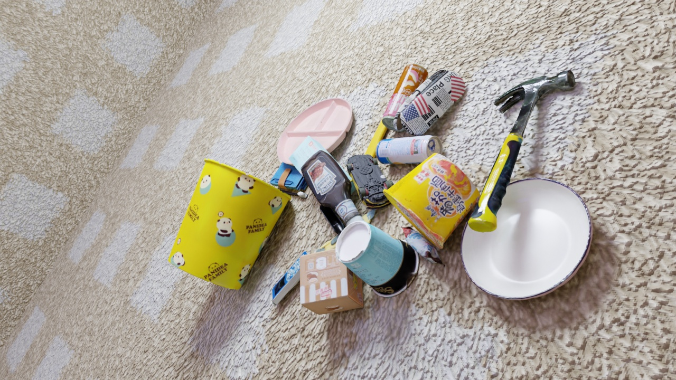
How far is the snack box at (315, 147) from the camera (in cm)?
109.9
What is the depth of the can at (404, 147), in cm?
97.1
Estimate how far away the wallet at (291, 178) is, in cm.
125.2
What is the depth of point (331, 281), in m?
0.851
